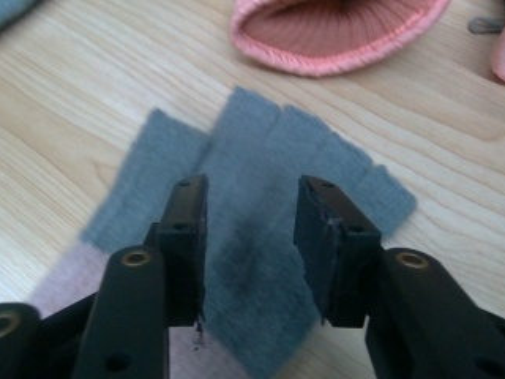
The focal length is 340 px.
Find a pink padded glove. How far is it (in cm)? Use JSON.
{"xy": [311, 37], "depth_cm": 16.3}
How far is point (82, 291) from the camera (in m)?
0.136
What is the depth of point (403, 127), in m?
0.166
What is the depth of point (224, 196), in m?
0.144
